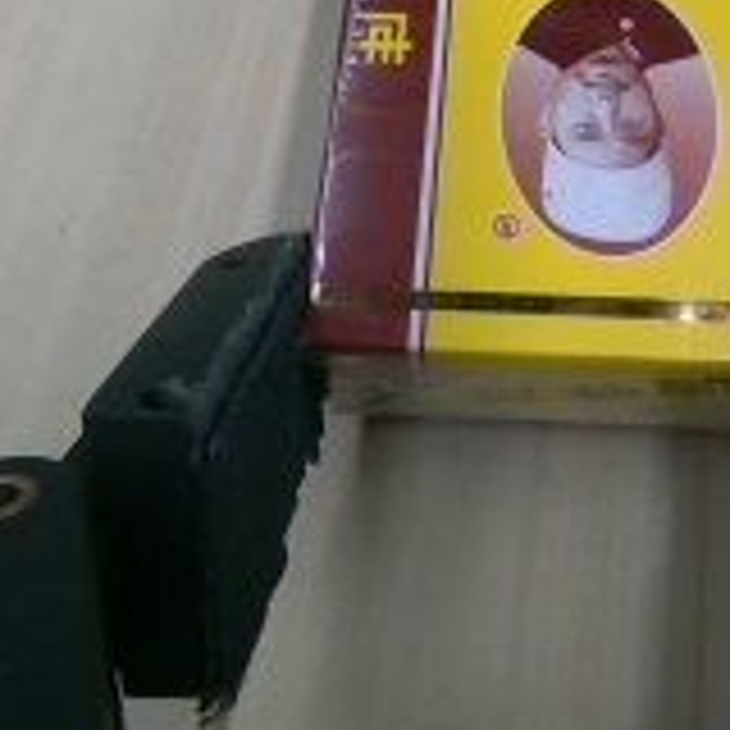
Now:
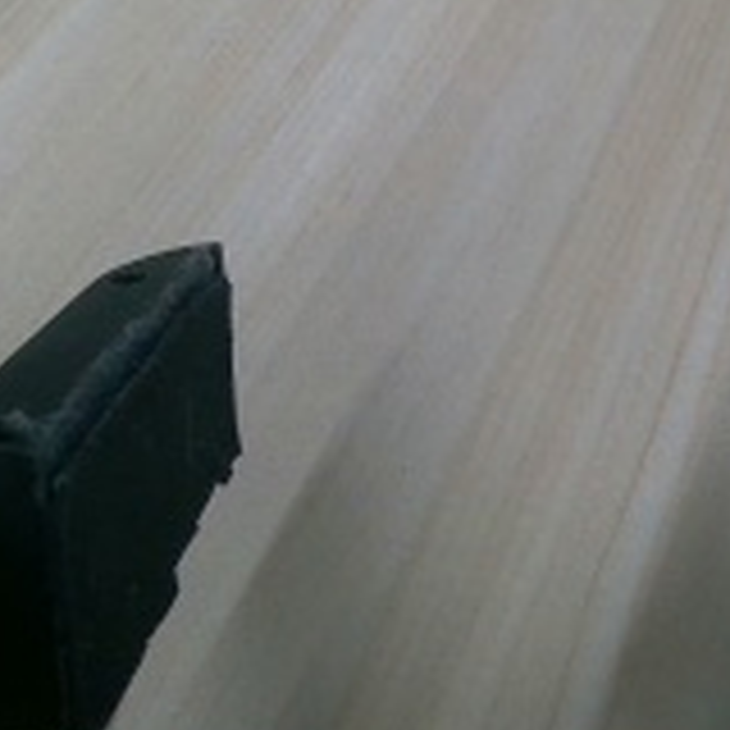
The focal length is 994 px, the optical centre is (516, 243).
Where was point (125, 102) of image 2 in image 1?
out of view
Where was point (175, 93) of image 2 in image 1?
hidden
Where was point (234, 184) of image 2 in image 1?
hidden
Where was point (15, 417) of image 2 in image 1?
on the gripper
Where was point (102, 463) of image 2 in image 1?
on the gripper
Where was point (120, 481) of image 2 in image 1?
on the gripper
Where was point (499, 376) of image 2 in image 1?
out of view
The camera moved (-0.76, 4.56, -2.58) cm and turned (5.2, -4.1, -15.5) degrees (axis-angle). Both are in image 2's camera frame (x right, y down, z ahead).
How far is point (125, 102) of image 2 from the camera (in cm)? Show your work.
Same point in image 1: out of view, so can't triangulate
Depth by eye ≈ 14.4 cm
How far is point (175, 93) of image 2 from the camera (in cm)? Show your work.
Same point in image 1: hidden, so can't triangulate
Depth by eye ≈ 14.5 cm
